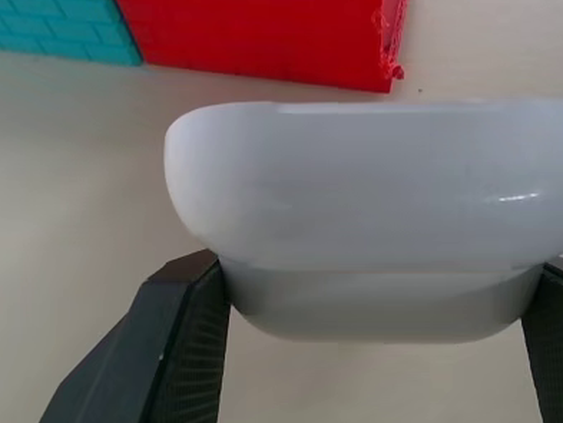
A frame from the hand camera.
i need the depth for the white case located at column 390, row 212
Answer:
70 millimetres
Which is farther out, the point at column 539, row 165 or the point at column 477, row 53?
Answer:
The point at column 477, row 53
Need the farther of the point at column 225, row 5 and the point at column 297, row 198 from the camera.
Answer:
The point at column 225, row 5
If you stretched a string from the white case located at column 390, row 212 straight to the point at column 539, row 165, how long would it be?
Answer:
20 millimetres
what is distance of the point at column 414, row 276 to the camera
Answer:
79 millimetres
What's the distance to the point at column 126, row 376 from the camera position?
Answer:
66 millimetres
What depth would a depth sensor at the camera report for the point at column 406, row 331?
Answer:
86 millimetres
